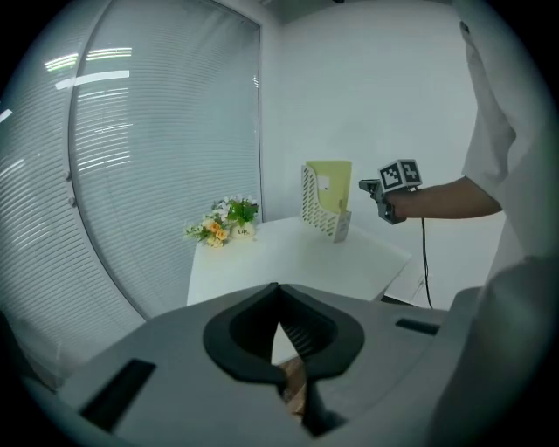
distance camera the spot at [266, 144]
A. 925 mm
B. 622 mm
A. 925 mm

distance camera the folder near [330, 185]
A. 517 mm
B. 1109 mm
A. 517 mm

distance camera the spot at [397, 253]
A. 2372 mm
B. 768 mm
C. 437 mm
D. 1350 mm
C. 437 mm

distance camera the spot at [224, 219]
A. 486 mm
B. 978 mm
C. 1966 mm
A. 486 mm

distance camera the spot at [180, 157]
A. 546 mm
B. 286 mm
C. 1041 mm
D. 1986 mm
A. 546 mm

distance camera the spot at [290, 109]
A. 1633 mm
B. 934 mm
B. 934 mm

